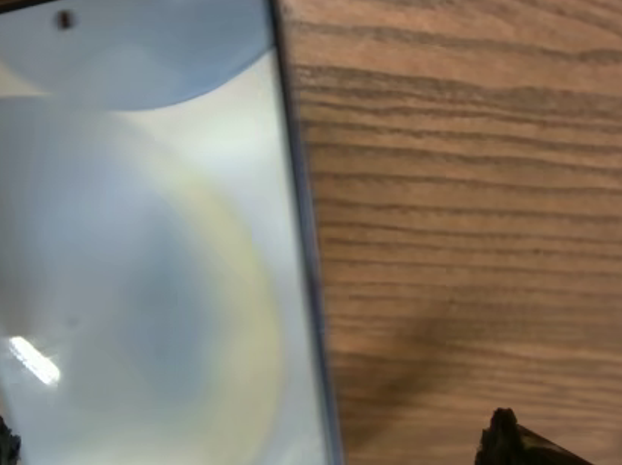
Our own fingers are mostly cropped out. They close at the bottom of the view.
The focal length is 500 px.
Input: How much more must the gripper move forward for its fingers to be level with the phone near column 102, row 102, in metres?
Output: To be level with the phone near column 102, row 102, the gripper must still advance 0.065 metres.
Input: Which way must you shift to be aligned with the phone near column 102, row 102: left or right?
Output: With respect to the fingers, the phone near column 102, row 102 is located on the left.
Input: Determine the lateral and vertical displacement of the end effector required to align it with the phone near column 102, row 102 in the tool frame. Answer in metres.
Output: The in-plane displacement from the gripper axis to the phone near column 102, row 102 amounts to 0.039 metres to the left and 0.055 metres up.
